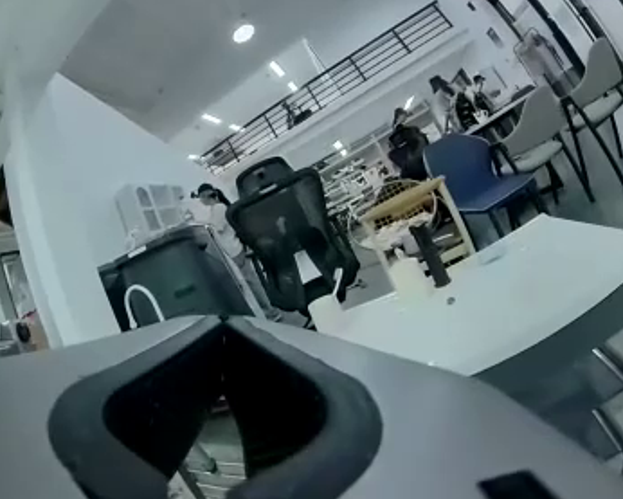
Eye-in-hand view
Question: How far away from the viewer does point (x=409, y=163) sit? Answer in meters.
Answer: It's about 2.956 m away.

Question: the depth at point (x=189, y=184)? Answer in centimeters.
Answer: 385.2 cm.

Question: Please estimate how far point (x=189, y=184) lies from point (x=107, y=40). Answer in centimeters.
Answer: About 371.1 cm, straight-line.

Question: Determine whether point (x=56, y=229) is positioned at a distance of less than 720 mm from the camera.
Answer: No.

